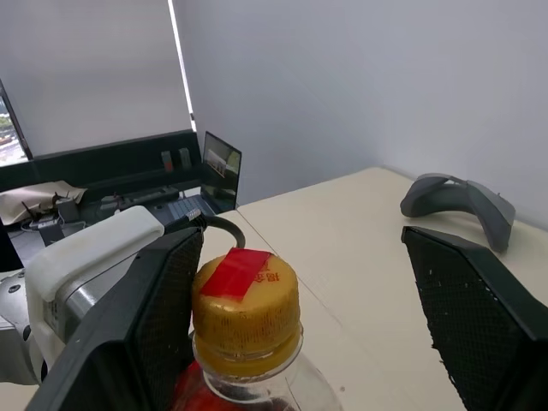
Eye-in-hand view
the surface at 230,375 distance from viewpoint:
9 cm
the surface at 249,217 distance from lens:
71 cm
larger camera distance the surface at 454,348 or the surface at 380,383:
The surface at 380,383
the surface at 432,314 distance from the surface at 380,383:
29 cm
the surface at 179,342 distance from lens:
8 cm
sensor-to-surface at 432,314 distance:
9 cm
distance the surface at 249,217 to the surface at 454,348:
63 cm
